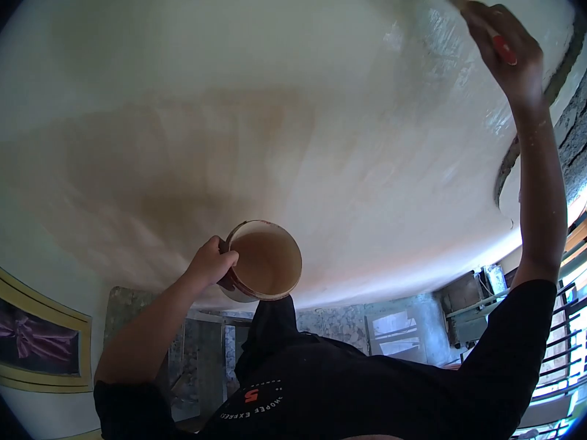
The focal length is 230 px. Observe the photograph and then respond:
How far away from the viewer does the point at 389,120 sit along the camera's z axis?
13.82 inches

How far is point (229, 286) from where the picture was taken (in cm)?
40.3

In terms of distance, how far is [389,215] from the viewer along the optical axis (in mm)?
657

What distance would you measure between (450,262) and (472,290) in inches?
39.21

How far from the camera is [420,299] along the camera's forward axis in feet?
6.730

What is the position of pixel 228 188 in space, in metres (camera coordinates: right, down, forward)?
(-0.145, -0.070, 0.490)

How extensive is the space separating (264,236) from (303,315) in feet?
4.667

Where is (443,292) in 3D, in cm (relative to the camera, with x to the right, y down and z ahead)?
(179.6, 88.3, 216.4)

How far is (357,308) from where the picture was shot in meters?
1.954

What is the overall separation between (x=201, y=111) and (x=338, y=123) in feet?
0.754

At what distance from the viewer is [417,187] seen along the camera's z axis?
538 mm

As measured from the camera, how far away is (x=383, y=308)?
6.480 ft

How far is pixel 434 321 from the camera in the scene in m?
1.895

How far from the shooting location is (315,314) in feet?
6.008

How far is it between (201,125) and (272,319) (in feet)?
1.978

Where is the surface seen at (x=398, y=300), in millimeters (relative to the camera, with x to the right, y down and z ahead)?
(1089, 838, 2054)
